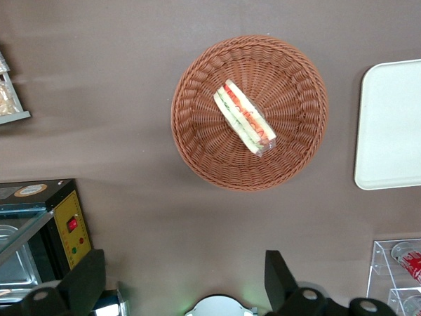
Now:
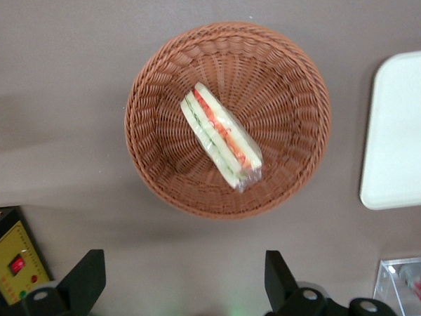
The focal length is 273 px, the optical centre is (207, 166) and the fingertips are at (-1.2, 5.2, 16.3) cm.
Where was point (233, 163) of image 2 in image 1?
[254, 135]
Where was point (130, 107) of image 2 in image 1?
[177, 95]
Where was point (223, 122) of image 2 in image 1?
[247, 107]
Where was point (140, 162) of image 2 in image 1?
[180, 139]
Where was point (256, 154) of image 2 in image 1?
[271, 129]
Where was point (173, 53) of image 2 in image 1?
[212, 56]
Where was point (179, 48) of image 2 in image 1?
[217, 52]
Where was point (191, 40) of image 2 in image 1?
[225, 47]
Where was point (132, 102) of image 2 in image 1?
[179, 91]
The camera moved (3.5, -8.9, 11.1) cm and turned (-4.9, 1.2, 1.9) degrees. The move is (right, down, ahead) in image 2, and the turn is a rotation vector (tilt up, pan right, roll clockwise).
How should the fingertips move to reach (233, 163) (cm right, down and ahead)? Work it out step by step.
In image 1: (254, 135)
Lens distortion: small
Without the rotation = (254, 135) rotated by (4.9, -1.2, -1.9) degrees = (247, 110)
Parallax in y = 110 - 163 = -53 px
Pixels from centre = 110 - 166 = -56 px
Depth = (focal length · move down - pixels from centre · move ahead) / parallax = (273 · (-8.9) - (-56) · 11.1) / (-53) = (-2429.7 - (-621.6)) / (-53) = -1808.1 / (-53) = 34.1 cm
Right of the camera = (x - centre x) · depth / focal length = (233 - 207) · 34.1 / 273 = 3.2 cm
Down from the camera = (y - centre y) · depth / focal length = (163 - 166) · 34.1 / 273 = -0.4 cm
From the fingertips = (right, down, depth) - fingertips = (3.2, -0.4, 34.1) - (-1.2, 5.2, 16.3) = (4.4, -5.6, 17.8) cm
Is that point where the fingertips would close? no
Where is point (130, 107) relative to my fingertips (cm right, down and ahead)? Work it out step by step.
In image 1: (177, 95)
Lens distortion: small
Without the rotation = (177, 95) rotated by (4.9, -1.2, -1.9) degrees = (168, 70)
Parallax in x = 168 - 130 = 38 px
Pixels from centre = 168 - 207 = -39 px
Depth = (focal length · move right - pixels from centre · move ahead) / parallax = (273 · 3.5 - (-39) · 11.1) / 38 = (955.5 - (-432.9)) / 38 = 1388.4 / 38 = 36.5 cm
Right of the camera = (x - centre x) · depth / focal length = (130 - 207) · 36.5 / 273 = -10.3 cm
Down from the camera = (y - centre y) · depth / focal length = (107 - 166) · 36.5 / 273 = -7.9 cm
From the fingertips = (right, down, depth) - fingertips = (-10.3, -7.9, 36.5) - (-1.2, 5.2, 16.3) = (-9.1, -13.1, 20.2) cm
Is that point where the fingertips would close? no
